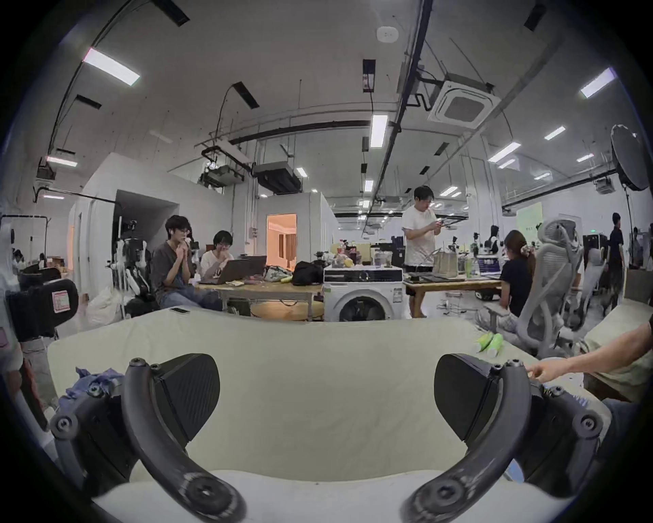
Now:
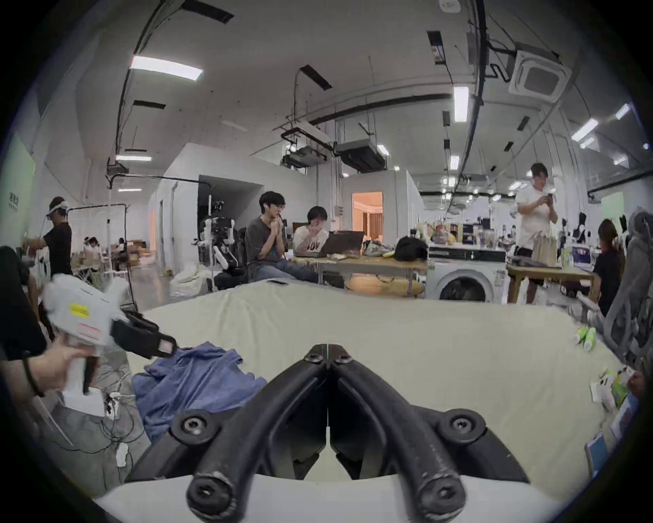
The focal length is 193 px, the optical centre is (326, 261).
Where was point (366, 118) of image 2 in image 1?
[287, 140]
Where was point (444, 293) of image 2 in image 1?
[345, 313]
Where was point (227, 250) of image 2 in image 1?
[139, 274]
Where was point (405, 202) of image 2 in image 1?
[318, 224]
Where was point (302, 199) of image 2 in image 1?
[218, 219]
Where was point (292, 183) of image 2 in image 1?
[209, 203]
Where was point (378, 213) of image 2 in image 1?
[293, 234]
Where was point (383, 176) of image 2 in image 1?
[298, 198]
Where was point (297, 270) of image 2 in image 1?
[202, 296]
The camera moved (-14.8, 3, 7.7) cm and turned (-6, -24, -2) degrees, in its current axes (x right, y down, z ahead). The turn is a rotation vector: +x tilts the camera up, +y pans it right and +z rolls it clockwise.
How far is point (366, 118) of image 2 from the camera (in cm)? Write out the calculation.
Match in image 1: (287, 140)
Lens distortion: too large to triangulate
Estimated depth ≈ 545.9 cm
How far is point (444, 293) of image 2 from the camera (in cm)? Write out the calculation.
Match in image 1: (345, 313)
Lens distortion: too large to triangulate
Estimated depth ≈ 119.6 cm
